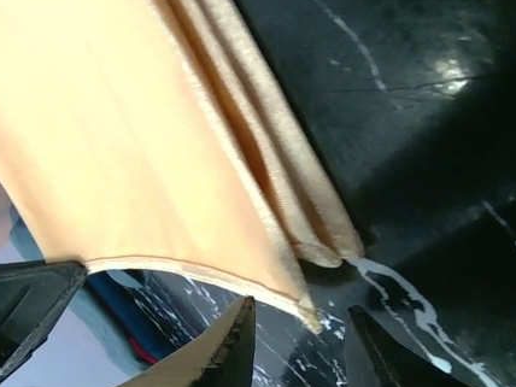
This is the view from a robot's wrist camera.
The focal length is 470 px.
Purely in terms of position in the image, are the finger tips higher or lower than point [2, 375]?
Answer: higher
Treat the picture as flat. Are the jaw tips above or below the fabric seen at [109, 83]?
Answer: below
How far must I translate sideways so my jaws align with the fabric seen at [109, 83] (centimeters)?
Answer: left: 6.4
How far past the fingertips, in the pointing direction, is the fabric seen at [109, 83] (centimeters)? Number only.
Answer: 6.7
